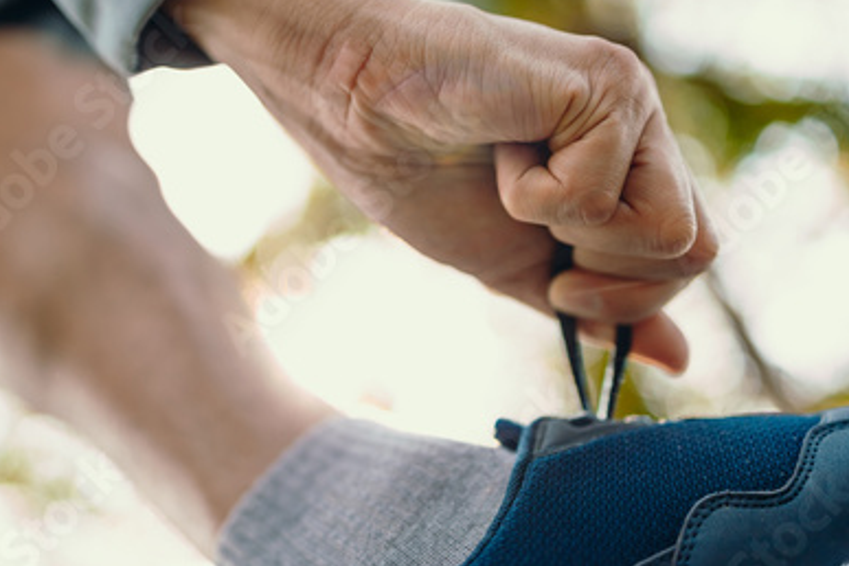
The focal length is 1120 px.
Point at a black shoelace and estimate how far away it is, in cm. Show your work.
Location: (578, 356)
Endpoints: (560, 244), (610, 417)
Span in pixels = sqrt((610 - 560)^2 + (417 - 244)^2) = 180 px
Actual span: about 6.0 cm
Distance = focal length * actual span / span in pixels = 1120 * 6.0 / 180 = 37.3 cm
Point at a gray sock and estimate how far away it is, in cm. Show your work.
Location: (363, 514)
Endpoints: (220, 549), (507, 477)
Span in pixels = sqrt((507 - 220)^2 + (549 - 477)^2) = 296 px
Actual span: about 8.7 cm
Distance = focal length * actual span / span in pixels = 1120 * 8.7 / 296 = 32.9 cm
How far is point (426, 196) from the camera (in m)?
0.361
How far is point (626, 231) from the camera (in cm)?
30.6
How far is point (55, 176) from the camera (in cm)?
38.9
